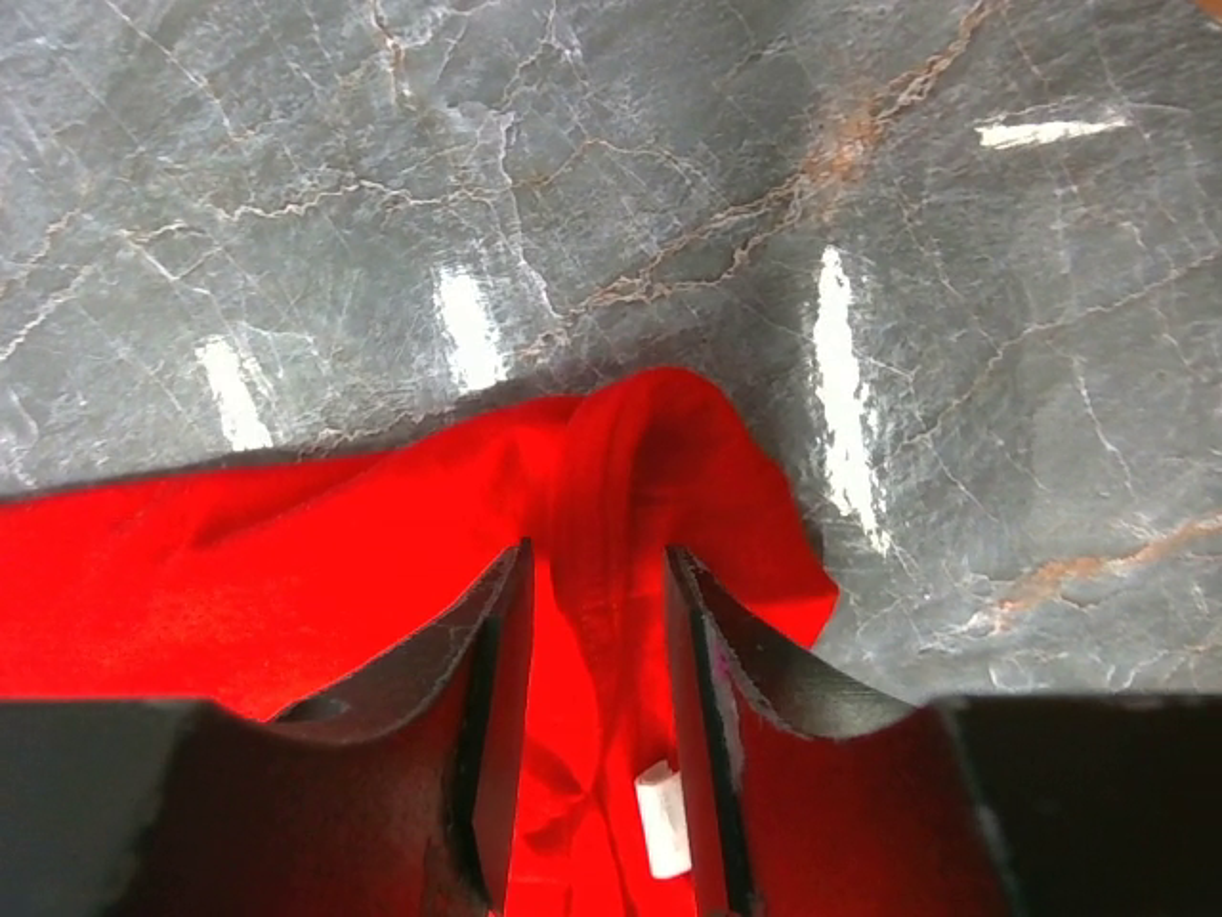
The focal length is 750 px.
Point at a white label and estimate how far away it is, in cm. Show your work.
Pixel: (655, 820)
Endpoints: (656, 765), (670, 877)
Apparent span = √((670 - 656)² + (877 - 765)²) = 113 px
True span ≈ 2.9 cm
Distance from the camera = focal length × true span / apparent span = 750 × 2.9 / 113 = 19.2 cm
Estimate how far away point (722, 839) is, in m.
0.072
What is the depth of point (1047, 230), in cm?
13.3
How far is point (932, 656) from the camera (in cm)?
17.0
